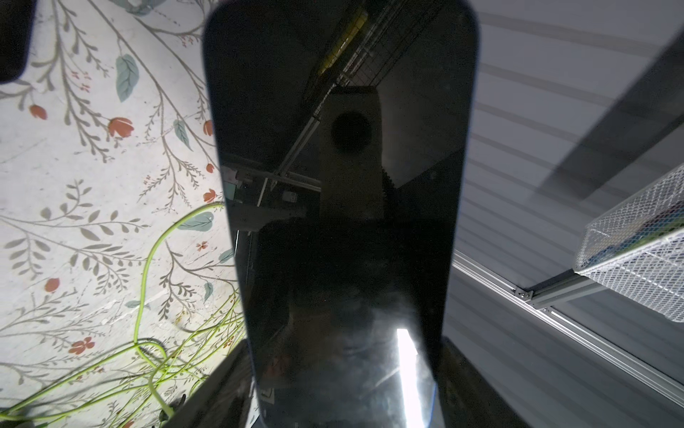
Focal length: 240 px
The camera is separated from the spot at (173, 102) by 0.155 m.
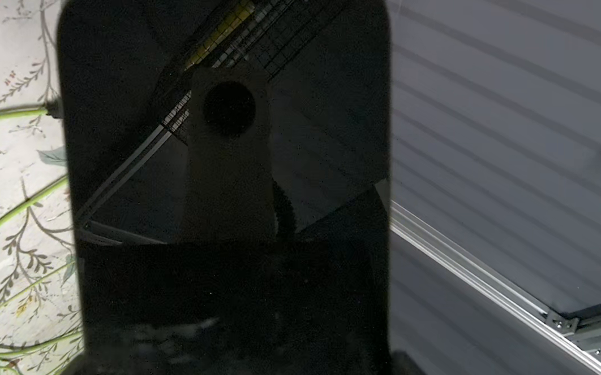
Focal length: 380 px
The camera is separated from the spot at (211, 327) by 0.080 m.
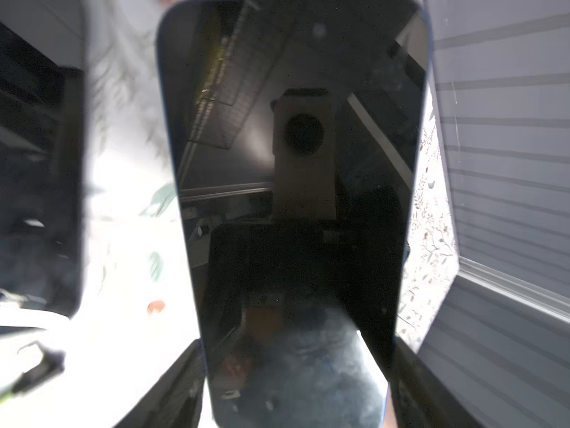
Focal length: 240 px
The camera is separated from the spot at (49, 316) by 0.126 m.
